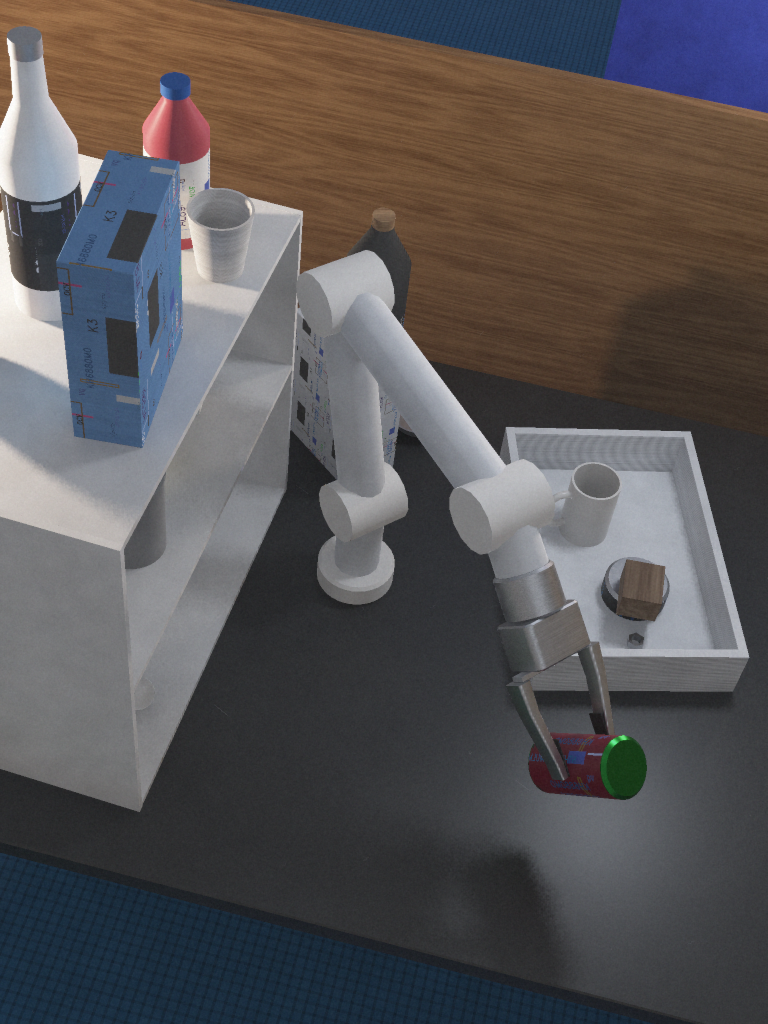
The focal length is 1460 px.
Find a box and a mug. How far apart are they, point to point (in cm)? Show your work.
Box: pixel (122, 297), depth ≈ 124.2 cm
Mug: pixel (588, 504), depth ≈ 190.5 cm
Gap in the image plane ≈ 51.9 cm
Depth gap = 190.5 − 124.2 = 66.3 cm
Straight-line distance = √(gap in the image plane² + depth gap²) = √(51.9² + 66.3²) = 84.2 cm
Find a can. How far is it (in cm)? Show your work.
Location: (593, 766)
Edges: (528, 763), (646, 768)
Size in pixels = √((646 − 528)² + (768 − 763)²) = 118 px
True size ≈ 13.1 cm
Depth = focal length × true size / size in pixels = 1460 × 13.1 / 118 = 162.1 cm
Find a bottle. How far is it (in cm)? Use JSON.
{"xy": [36, 179], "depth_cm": 135.2}
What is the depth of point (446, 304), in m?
2.371
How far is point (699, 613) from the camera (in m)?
1.911
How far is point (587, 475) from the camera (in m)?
1.953
